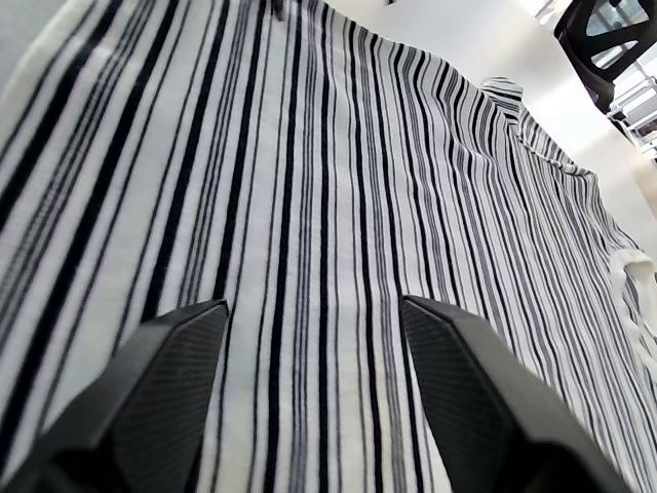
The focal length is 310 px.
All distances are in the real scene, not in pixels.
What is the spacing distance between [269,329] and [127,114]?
101 millimetres

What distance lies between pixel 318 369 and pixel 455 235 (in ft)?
0.450

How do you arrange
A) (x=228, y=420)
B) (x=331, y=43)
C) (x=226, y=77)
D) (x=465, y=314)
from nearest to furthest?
1. (x=465, y=314)
2. (x=228, y=420)
3. (x=226, y=77)
4. (x=331, y=43)

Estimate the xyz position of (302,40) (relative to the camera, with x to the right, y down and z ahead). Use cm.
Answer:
(-1.5, -14.4, 19.6)

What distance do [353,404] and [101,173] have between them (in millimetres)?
127

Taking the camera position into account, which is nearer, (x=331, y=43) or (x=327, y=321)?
(x=327, y=321)

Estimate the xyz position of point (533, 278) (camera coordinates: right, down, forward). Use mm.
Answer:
(158, 7, 238)

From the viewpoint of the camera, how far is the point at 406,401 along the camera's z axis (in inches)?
5.30

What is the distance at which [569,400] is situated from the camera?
0.202 metres

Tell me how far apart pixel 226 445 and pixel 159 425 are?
0.044 metres

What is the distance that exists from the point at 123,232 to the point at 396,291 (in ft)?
0.399

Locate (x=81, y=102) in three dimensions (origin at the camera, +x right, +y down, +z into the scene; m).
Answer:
(-0.090, -0.062, 0.114)

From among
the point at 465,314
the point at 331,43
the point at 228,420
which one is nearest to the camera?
the point at 465,314

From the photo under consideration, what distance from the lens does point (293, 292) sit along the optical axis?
132 mm

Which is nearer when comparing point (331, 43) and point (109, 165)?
point (109, 165)

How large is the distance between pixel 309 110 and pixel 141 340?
0.156 m

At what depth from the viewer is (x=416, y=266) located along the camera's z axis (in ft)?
0.582

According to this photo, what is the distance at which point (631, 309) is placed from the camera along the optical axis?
0.302 m

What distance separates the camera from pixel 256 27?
0.585 feet

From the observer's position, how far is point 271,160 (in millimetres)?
151

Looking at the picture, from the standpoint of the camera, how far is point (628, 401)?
0.233m

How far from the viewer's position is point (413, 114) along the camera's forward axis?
235mm

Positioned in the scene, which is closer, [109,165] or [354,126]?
[109,165]
